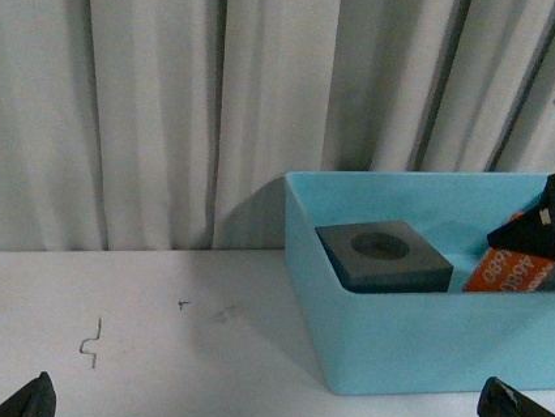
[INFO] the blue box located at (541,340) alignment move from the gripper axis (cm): right by 23.9; down by 16.7
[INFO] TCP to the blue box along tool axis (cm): 23.1
